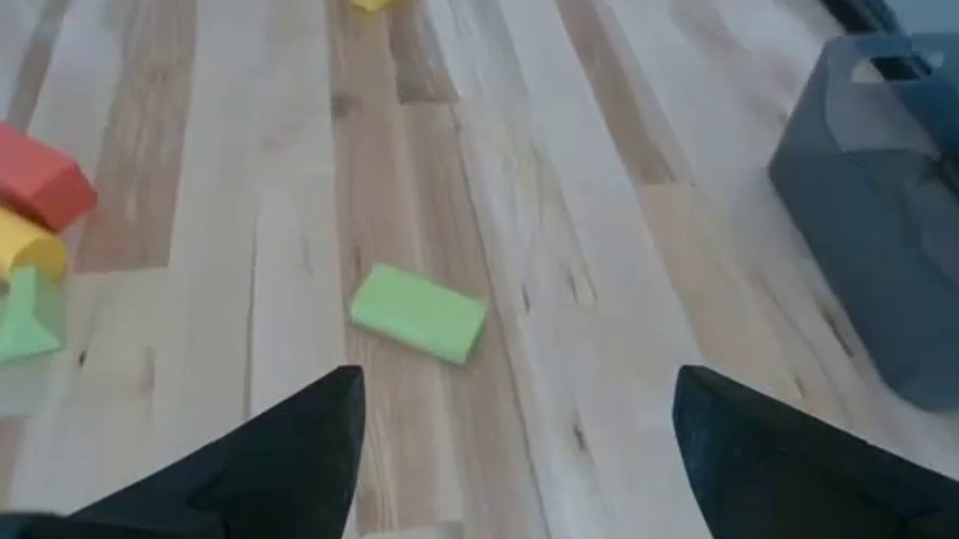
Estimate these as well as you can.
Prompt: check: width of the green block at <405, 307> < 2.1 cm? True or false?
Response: False.

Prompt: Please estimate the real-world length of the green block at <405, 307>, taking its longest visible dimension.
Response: 6.1 cm.

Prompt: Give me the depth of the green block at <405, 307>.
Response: 29.5 cm.

